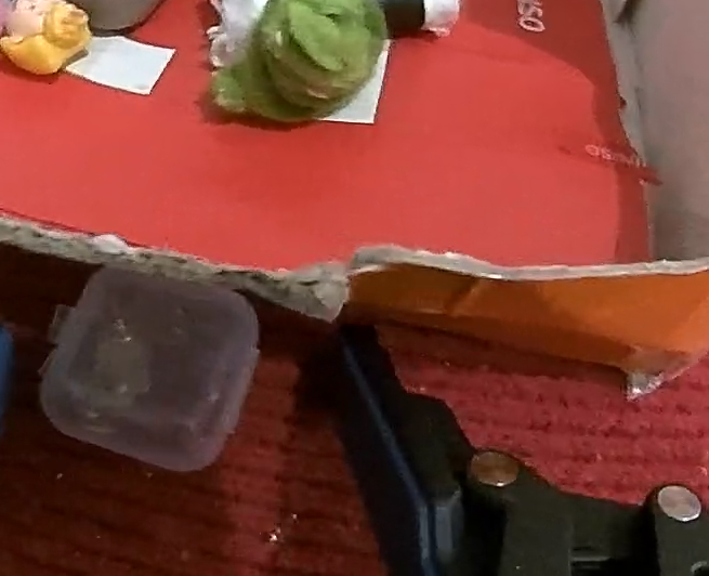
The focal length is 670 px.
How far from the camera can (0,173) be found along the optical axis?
0.440ft

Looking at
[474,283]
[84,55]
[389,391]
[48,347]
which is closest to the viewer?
[474,283]

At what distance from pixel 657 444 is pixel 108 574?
109 mm

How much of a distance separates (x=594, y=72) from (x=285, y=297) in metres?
0.129

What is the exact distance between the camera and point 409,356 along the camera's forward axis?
133mm

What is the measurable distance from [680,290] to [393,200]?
0.223 feet

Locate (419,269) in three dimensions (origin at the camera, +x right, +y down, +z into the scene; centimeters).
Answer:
(0.8, -0.2, 7.7)

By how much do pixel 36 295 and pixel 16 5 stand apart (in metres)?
0.074

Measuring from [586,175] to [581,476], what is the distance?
6.4 cm

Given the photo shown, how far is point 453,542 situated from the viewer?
7.8 centimetres

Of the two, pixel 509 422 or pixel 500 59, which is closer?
pixel 509 422

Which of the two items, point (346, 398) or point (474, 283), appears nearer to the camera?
point (474, 283)

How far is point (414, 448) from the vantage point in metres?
0.089

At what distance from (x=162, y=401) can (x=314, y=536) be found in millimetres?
37

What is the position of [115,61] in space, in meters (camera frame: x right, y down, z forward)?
(-0.061, -0.058, 0.157)

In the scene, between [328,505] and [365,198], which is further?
[365,198]

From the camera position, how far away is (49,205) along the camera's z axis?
0.431 ft

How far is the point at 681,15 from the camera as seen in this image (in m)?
0.148

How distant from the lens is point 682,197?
136 mm

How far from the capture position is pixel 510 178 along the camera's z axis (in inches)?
5.63

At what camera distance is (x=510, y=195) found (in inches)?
5.51

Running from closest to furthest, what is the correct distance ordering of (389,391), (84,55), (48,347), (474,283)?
(474,283), (389,391), (48,347), (84,55)

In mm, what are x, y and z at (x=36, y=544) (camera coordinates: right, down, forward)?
(-54, 49, 106)
